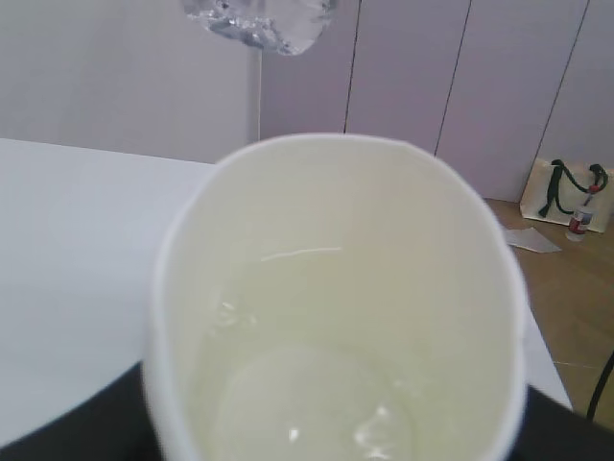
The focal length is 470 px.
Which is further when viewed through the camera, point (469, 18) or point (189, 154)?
point (469, 18)

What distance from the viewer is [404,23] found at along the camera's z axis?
5.868 ft

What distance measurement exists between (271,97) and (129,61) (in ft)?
3.582

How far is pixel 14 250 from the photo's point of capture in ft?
1.105

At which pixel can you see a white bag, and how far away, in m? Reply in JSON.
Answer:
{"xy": [566, 197], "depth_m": 2.064}

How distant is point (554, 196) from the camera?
2060 mm

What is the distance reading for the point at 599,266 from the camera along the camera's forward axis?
1820 millimetres

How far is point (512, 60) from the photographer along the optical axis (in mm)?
1862

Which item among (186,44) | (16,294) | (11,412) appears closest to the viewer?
(11,412)

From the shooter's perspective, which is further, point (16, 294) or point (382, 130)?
point (382, 130)

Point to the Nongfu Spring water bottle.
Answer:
[259, 21]

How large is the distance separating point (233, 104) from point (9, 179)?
1139 mm

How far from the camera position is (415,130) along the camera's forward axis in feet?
6.487

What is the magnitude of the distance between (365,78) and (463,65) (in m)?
0.392

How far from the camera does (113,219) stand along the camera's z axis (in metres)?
0.385

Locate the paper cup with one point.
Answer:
[336, 288]

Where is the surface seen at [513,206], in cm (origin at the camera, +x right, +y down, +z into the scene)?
(95.8, -4.1, 220.3)

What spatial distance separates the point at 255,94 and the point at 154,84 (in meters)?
0.861

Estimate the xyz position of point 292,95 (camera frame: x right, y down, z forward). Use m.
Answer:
(-0.061, -0.482, 1.909)

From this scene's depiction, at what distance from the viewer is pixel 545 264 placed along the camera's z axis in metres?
1.801
